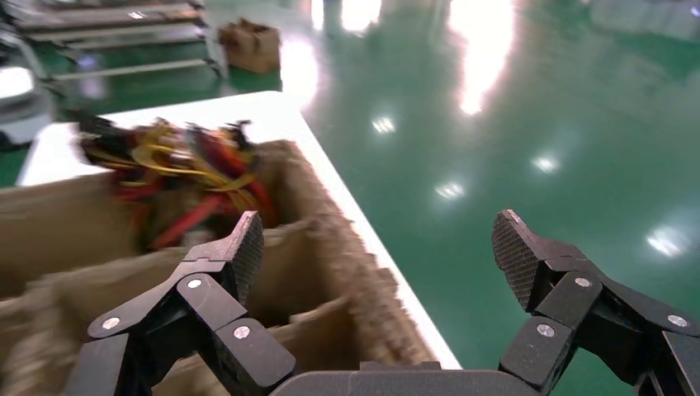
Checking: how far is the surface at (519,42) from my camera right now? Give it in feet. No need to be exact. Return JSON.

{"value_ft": 11}

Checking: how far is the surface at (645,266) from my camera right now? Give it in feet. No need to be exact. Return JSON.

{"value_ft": 5}

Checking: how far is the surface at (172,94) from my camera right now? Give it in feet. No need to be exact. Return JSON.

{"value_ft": 8}

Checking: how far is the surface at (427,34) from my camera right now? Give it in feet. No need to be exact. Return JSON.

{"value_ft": 12}

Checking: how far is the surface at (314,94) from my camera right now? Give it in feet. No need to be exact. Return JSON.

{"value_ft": 8}

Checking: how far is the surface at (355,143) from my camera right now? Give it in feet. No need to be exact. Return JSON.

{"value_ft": 7}

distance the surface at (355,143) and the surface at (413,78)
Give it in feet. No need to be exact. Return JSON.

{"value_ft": 3}

